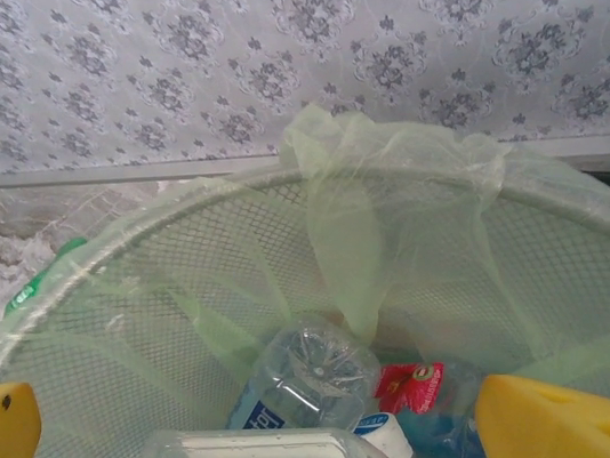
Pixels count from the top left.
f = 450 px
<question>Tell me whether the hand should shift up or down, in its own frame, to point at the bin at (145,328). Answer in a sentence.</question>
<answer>In the end effector's frame, the vertical direction toward the bin at (145,328) is down.</answer>
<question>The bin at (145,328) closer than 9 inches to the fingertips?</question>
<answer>yes</answer>
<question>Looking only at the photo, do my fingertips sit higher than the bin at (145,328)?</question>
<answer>No.</answer>
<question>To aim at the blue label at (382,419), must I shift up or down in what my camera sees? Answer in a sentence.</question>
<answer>To aim directly at the blue label at (382,419), the end effector must shift, in its own camera frame, down.</answer>
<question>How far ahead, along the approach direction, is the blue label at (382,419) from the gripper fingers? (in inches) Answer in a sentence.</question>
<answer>Along where the gripper points, the separation between its tips and the blue label at (382,419) is 3.9 inches.</answer>
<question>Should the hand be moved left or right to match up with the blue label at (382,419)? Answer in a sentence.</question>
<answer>To bring the tool in line with the blue label at (382,419), nudge it right.</answer>
